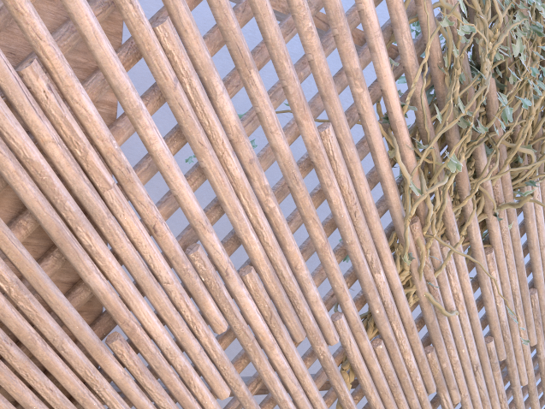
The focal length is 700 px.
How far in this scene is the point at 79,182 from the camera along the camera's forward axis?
4.21 feet

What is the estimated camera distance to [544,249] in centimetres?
233

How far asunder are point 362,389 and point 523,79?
83cm

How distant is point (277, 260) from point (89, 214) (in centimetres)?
44

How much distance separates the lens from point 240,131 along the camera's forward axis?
149 cm

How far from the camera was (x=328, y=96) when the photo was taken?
1.64 meters

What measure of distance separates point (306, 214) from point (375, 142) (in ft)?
0.78

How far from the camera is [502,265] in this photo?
2194 mm

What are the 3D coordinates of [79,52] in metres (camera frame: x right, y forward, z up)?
(-0.32, 1.37, 0.23)

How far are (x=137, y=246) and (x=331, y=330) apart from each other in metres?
0.57

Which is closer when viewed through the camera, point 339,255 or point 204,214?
point 204,214

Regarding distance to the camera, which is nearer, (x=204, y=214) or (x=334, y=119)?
(x=204, y=214)

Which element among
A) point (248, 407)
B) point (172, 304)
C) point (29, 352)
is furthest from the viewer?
point (248, 407)

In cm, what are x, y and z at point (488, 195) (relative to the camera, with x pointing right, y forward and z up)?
(58, 206, 2)

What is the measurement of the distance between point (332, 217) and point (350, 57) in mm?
323

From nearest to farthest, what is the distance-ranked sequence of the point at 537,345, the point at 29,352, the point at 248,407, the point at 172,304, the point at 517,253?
the point at 29,352
the point at 172,304
the point at 248,407
the point at 517,253
the point at 537,345

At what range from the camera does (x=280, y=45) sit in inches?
60.5

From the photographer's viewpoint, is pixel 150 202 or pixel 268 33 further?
pixel 268 33

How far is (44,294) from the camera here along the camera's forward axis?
1.25 meters

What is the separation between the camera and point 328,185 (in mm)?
1673

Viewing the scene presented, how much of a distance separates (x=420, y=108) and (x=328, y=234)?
1.12 ft

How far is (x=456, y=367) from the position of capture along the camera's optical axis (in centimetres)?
214

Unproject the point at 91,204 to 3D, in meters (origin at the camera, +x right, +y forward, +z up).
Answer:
(-0.31, 1.30, 0.00)
